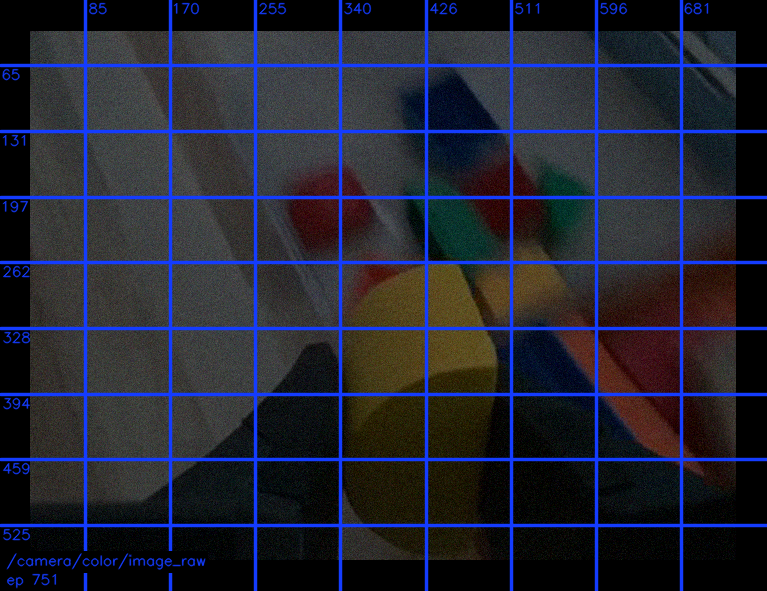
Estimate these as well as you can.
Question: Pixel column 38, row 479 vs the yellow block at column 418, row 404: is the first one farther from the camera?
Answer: yes

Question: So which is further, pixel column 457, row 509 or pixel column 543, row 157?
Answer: pixel column 543, row 157

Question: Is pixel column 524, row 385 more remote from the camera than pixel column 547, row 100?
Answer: no

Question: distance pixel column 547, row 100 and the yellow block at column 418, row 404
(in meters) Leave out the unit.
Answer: 0.282

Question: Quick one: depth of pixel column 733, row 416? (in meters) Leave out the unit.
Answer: 0.208

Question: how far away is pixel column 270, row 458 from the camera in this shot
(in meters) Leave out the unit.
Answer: 0.067

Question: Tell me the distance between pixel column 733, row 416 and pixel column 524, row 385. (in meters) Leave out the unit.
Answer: 0.153

